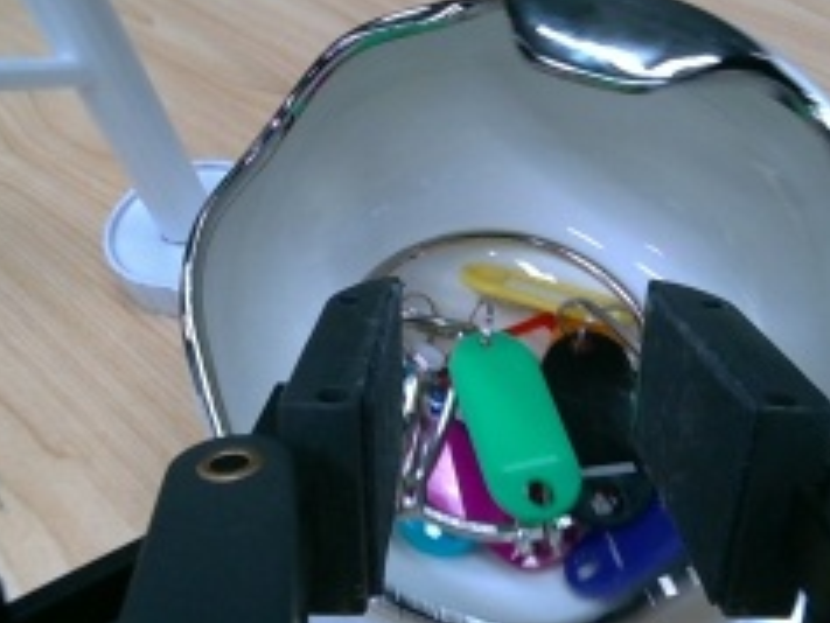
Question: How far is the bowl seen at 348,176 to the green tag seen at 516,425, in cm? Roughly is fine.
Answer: 7

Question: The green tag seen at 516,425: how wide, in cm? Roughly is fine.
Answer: 2

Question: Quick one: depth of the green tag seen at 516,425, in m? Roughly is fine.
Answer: 0.17

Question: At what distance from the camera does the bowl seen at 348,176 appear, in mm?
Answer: 182

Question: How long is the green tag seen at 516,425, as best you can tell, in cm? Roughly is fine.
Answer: 5

